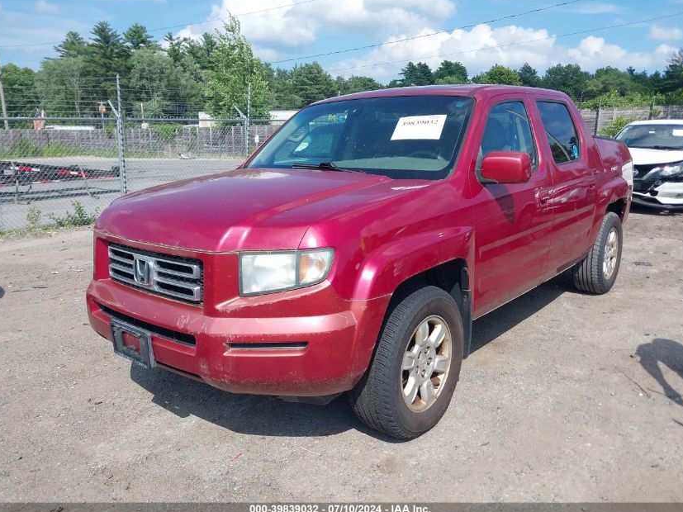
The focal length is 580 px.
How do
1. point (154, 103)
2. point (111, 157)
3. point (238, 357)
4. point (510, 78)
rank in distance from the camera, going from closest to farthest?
point (238, 357) → point (111, 157) → point (154, 103) → point (510, 78)

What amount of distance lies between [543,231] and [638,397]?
1.25 m

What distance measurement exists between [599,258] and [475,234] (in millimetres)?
2611

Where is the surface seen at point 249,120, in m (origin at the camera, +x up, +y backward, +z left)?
(2.69, -11.63, 1.85)

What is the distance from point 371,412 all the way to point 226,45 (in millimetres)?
39720

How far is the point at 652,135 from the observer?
37.3 feet

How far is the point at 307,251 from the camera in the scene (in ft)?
8.43

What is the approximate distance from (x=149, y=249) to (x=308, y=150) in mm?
1596

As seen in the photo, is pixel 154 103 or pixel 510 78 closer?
pixel 154 103

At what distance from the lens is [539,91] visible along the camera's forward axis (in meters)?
4.72

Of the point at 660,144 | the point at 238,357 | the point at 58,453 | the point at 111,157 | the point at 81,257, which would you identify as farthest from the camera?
the point at 111,157

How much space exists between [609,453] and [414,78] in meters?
66.8

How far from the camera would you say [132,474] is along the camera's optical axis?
2.90 m

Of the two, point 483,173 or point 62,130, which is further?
point 62,130

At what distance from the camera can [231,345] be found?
262 centimetres

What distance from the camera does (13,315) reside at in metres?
5.26

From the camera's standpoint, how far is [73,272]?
676 cm

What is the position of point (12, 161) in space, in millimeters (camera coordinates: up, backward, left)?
(2084, -12866, 7242)

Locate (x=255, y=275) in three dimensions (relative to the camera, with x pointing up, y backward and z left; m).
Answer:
(-0.09, -2.62, 0.39)

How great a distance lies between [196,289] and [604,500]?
2097mm

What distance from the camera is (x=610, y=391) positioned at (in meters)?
3.68

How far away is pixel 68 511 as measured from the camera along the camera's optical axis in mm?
2627

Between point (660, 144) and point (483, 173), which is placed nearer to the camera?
point (483, 173)
